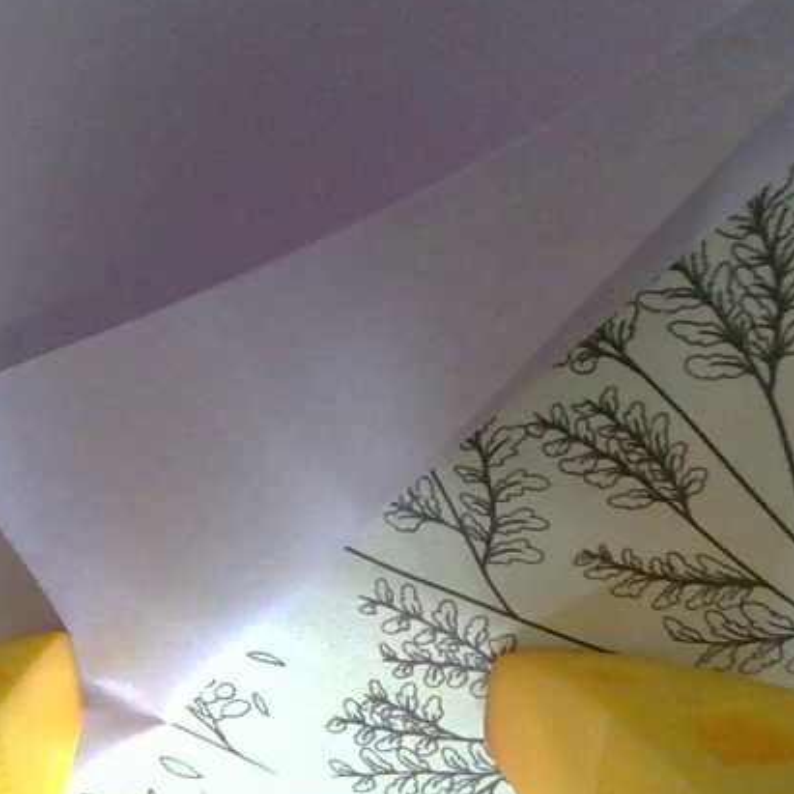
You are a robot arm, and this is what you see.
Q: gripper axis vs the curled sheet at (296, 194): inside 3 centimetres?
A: no
